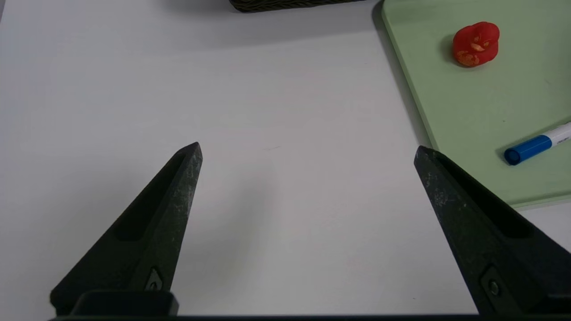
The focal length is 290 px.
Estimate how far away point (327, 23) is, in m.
0.33
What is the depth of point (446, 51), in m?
0.32
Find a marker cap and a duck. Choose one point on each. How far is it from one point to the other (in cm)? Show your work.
Marker cap: pixel (528, 150), depth ≈ 26.2 cm
Duck: pixel (475, 43), depth ≈ 28.7 cm
Difference in the image plane ≈ 11.3 cm
Depth difference = 28.7 - 26.2 = 2.5 cm
Total distance = √(difference in the image plane² + depth difference²) = √(11.3² + 2.5²) = 11.6 cm
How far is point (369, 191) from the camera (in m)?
0.26
